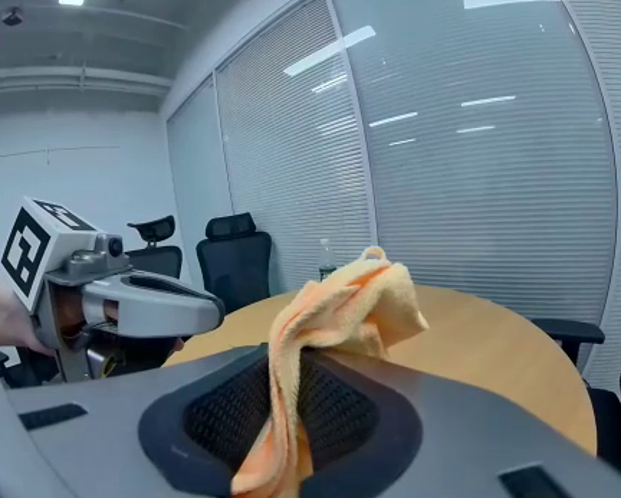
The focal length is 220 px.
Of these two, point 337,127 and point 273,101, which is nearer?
point 337,127

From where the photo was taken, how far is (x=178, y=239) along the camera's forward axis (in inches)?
93.00

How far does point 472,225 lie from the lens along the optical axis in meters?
0.813

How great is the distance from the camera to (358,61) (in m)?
0.867

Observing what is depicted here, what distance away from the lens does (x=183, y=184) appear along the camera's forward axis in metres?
2.112

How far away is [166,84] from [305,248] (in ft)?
8.880

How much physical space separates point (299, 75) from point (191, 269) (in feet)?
7.510

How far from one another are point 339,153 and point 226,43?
1.561 meters

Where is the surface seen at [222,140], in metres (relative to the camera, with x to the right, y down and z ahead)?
(-0.718, -0.899, 1.571)

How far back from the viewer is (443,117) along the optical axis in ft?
2.503

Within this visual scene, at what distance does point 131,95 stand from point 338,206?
123.17 inches

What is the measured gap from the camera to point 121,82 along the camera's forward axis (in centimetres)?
149.2

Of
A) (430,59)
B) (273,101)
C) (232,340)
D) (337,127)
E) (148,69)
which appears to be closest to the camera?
(232,340)

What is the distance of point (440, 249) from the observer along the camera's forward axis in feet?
2.984

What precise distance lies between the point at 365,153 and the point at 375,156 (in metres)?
0.051

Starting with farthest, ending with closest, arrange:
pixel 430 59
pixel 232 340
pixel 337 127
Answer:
pixel 337 127 → pixel 430 59 → pixel 232 340

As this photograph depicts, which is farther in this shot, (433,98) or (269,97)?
(269,97)

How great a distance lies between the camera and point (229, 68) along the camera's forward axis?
1.367 meters

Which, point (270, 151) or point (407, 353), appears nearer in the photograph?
point (407, 353)

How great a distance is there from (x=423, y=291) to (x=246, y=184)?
1.317 m

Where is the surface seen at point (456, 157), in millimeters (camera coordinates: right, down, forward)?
(613, -364, 783)

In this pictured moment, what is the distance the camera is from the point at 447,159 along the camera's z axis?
804mm

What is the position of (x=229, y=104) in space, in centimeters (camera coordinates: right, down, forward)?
(-62.7, -115.7, 144.4)
